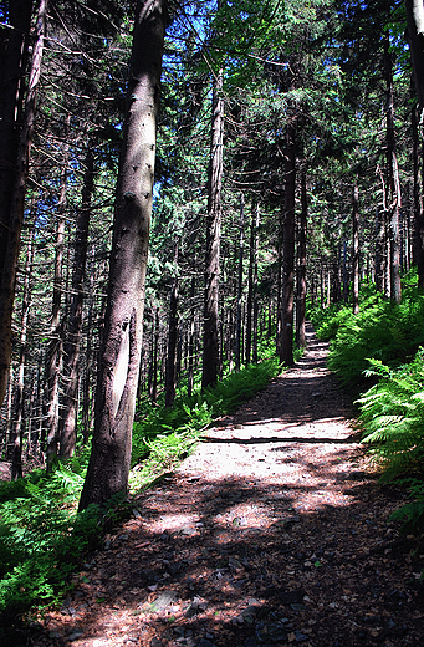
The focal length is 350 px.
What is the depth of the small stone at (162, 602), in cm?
247.7
